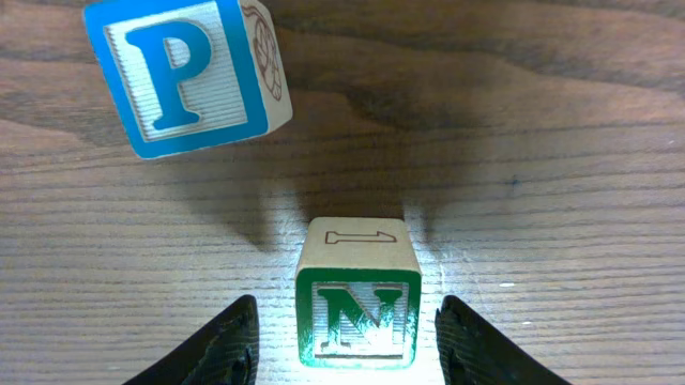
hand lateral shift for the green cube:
Right by 0.4 cm.
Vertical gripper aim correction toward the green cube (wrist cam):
Up.
